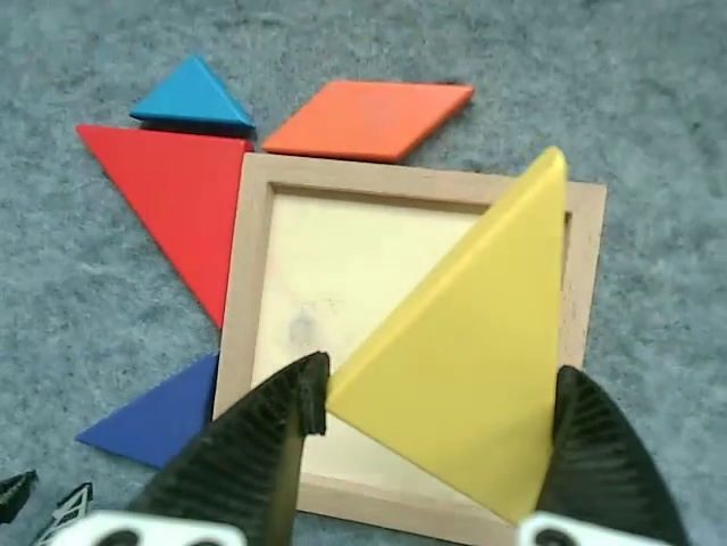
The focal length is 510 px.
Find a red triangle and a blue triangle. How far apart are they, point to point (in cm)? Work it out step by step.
Red triangle: pixel (177, 179), depth ≈ 18.5 cm
Blue triangle: pixel (193, 96), depth ≈ 18.5 cm
Difference across the image ≈ 3.0 cm
Depth difference = 18.5 − 18.5 = 0.0 cm
Straight-line distance = √(difference across the image² + depth difference²) = √(3.0² + 0.0²) = 3.0 cm
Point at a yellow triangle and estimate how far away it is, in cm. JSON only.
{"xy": [450, 383], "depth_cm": 10.6}
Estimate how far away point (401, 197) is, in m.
0.175
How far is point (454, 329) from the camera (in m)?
0.101
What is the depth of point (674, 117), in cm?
16.7
